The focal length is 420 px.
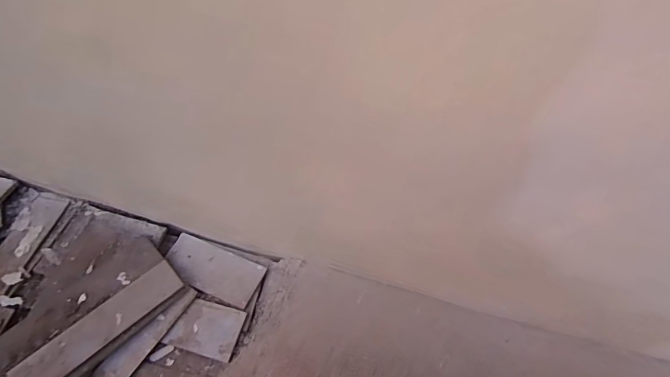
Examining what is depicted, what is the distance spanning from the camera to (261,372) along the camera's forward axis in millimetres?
754

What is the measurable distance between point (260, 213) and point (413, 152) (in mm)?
303

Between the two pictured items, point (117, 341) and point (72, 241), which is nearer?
point (117, 341)

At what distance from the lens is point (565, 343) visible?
74.2cm

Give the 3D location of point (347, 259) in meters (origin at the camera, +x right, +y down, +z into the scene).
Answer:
(0.027, 0.136, 0.817)

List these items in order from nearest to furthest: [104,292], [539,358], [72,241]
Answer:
[539,358], [104,292], [72,241]

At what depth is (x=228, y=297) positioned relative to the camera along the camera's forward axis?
82.4 cm

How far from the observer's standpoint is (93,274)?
2.769 feet

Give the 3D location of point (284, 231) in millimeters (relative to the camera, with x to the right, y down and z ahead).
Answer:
(-87, 76, 771)

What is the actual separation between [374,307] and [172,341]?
36.9cm

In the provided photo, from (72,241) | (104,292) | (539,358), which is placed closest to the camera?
(539,358)

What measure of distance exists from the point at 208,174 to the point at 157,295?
0.277 m

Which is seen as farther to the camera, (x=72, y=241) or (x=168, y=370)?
(x=72, y=241)

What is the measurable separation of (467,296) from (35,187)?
37.44 inches

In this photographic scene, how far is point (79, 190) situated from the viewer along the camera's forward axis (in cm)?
95.7

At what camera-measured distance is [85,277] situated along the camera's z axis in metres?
0.841

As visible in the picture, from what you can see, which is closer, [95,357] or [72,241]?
[95,357]

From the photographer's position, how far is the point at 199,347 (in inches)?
31.21

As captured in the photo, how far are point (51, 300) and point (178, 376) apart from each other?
28.3 cm

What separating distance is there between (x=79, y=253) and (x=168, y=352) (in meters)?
0.279

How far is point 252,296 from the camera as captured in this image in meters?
0.826

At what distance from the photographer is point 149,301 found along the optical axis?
0.809 metres

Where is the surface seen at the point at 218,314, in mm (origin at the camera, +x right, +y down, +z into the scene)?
(-212, 231, 811)
